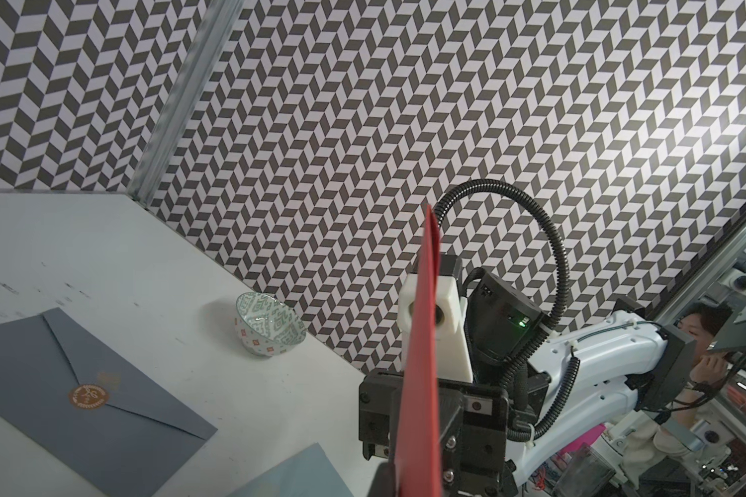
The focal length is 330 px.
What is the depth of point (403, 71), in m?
0.627
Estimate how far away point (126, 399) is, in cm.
35.5
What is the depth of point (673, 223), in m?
0.663
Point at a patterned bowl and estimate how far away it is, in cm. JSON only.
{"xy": [271, 313], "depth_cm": 57.9}
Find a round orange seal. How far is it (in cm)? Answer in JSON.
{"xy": [89, 396], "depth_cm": 33.4}
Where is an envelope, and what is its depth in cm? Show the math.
Pixel: (33, 367)
Edges: (28, 436), (100, 341)
Apparent size = √((100 - 28)² + (436 - 341)²) = 119 px
Physical size ≈ 11.3 cm
Distance = focal length × physical size / apparent size = 330 × 11.3 / 119 = 31.3 cm
